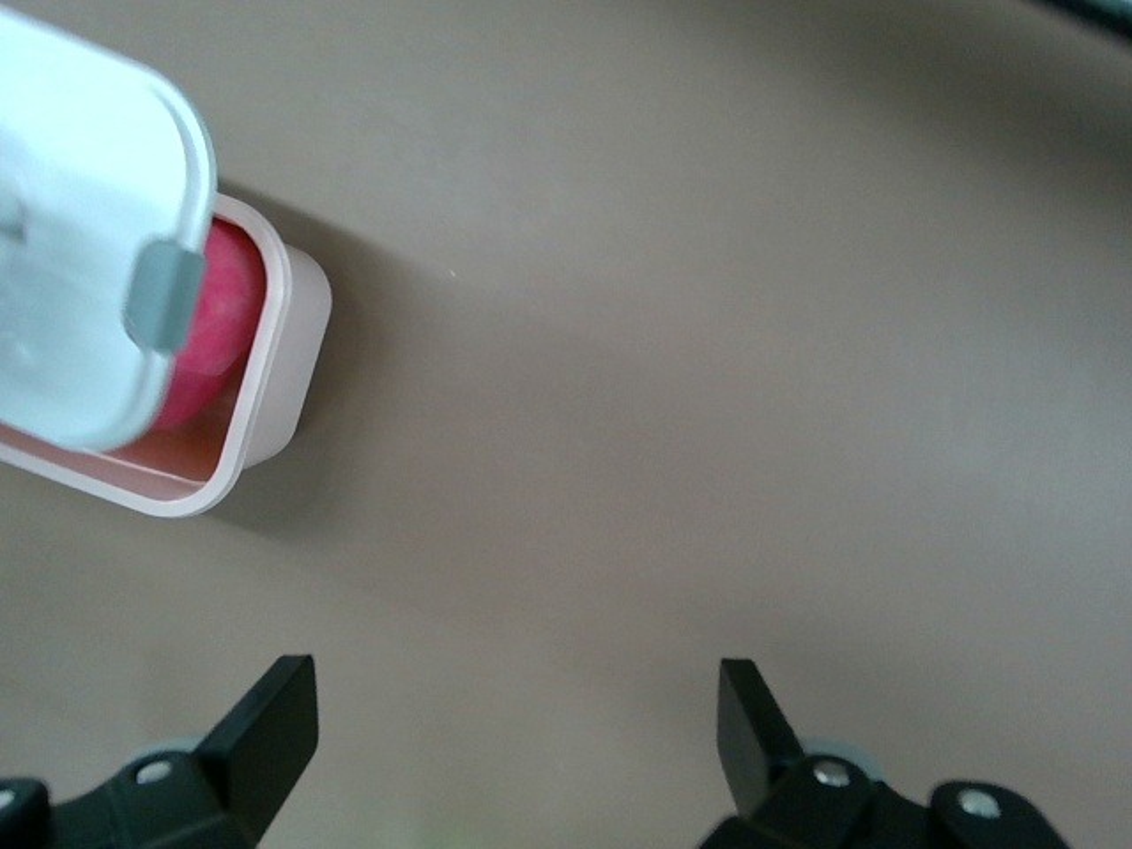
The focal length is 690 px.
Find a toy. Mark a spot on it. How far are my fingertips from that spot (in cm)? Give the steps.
Where the fingertips would meet: at (525, 676), depth ~ 16.4 cm
Toy: at (211, 328), depth ~ 44.8 cm
Ahead = object depth - fingertip depth = 44.8 - 16.4 = 28.4 cm
Right of the fingertips ~ -22.5 cm
Down from the fingertips ~ -12.5 cm
Straight-line distance = sqrt(ahead**2 + right**2 + down**2) = sqrt(28.4**2 + (-22.5)**2 + (-12.5)**2) = 38.3 cm
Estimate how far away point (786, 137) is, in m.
0.53
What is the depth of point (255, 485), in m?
0.61
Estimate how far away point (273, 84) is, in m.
0.57
